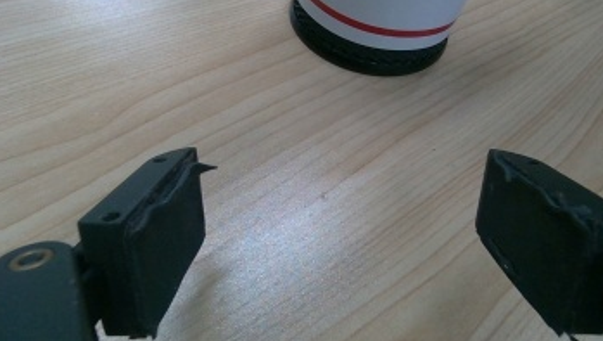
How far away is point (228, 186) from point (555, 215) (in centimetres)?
10.1

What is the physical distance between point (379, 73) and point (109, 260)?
0.465 feet

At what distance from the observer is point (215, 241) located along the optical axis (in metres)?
0.126

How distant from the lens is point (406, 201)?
0.462 ft

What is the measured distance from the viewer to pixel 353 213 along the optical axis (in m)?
0.136

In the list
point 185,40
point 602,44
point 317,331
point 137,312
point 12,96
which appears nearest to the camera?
point 137,312

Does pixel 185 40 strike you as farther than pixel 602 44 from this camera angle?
No

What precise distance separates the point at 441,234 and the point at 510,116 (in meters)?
0.076

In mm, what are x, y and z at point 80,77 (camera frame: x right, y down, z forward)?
(-91, -38, 158)

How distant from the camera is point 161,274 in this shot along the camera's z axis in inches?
3.07

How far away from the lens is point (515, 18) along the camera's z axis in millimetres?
216

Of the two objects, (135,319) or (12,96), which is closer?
(135,319)

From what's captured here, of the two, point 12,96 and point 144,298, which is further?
point 12,96

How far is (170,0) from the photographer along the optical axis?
190 mm

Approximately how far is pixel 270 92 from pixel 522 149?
0.372ft

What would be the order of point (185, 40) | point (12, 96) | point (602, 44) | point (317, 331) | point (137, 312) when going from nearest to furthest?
point (137, 312), point (317, 331), point (12, 96), point (185, 40), point (602, 44)

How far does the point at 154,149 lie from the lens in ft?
0.469

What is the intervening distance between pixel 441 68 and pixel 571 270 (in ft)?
0.447

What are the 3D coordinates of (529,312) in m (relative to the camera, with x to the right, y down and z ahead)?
(0.077, 0.048, 0.121)

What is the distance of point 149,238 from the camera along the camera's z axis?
2.89 inches

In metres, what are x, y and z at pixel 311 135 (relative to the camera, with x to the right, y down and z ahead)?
(0.004, -0.014, 0.154)

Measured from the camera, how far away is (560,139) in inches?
6.53

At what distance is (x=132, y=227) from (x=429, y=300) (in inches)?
3.76
